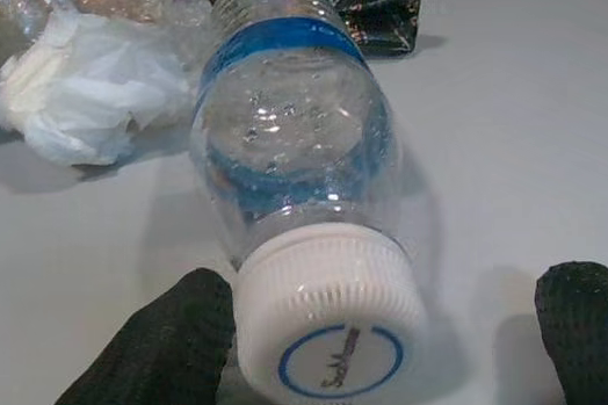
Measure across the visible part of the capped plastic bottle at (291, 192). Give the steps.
Actual size ~ 4.3 cm
Edge pixels: (215, 210), (399, 168)
Size in pixels = sqrt((399 - 215)**2 + (210 - 168)**2) = 189 px
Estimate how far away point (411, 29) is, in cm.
22.9
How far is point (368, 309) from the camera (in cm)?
6.6
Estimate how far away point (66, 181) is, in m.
0.159
